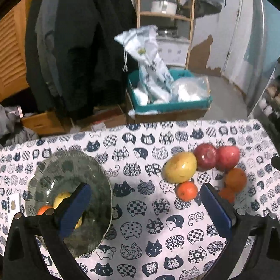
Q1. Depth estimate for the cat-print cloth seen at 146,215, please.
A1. 23.4 centimetres

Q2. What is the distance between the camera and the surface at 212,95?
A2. 118.4 centimetres

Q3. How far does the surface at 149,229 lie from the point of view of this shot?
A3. 21.4 centimetres

